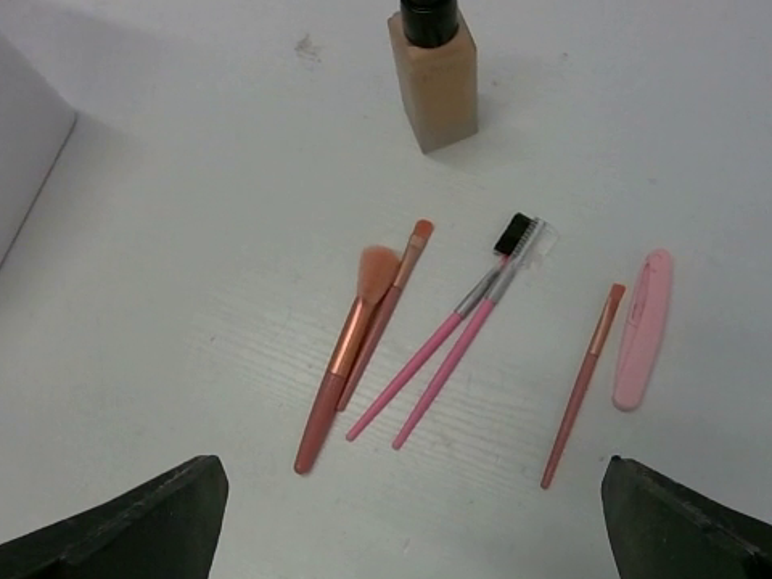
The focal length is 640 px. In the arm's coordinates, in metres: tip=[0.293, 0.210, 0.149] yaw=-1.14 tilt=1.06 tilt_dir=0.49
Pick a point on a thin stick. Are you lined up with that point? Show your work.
Thin stick: at (584, 385)
Spot straight below the gripper: (448, 491)
Gap right in the picture ≈ 0.065 m
Gap up in the picture ≈ 0.048 m
Picture right, in the arm's axes = (cos(yaw), sin(yaw)) = (cos(-1.14), sin(-1.14)) = (0.418, -0.909)
Picture up, in the arm's axes = (-sin(yaw), cos(yaw)) = (0.909, 0.418)
Move = gap right × picture right + gap up × picture up = 0.065 × (0.418, -0.909) + 0.048 × (0.909, 0.418) = (0.071, -0.039) m
Target = tip + move = (0.293, 0.210) + (0.071, -0.039) = (0.364, 0.171) m
Length of the move = √(0.071² + (-0.039)²) = 0.081 m
Lined up (within 0.02 m)? 0.081 ≥ 0.02, so no
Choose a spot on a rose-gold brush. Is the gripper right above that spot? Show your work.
Rose-gold brush: at (351, 343)
Spot straight below the gripper: (448, 491)
Gap right in the picture ≈ -0.045 m
Gap up in the picture ≈ 0.070 m
Picture right, in the arm's axes = (cos(yaw), sin(yaw)) = (cos(-1.14), sin(-1.14)) = (0.418, -0.909)
Picture up, in the arm's axes = (-sin(yaw), cos(yaw)) = (0.909, 0.418)
Move = gap right × picture right + gap up × picture up = -0.045 × (0.418, -0.909) + 0.070 × (0.909, 0.418) = (0.045, 0.070) m
Target = tip + move = (0.293, 0.210) + (0.045, 0.070) = (0.338, 0.280) m
Length of the move = √(0.045² + 0.070²) = 0.083 m
Lined up (within 0.02 m)? 0.083 ≥ 0.02, so no
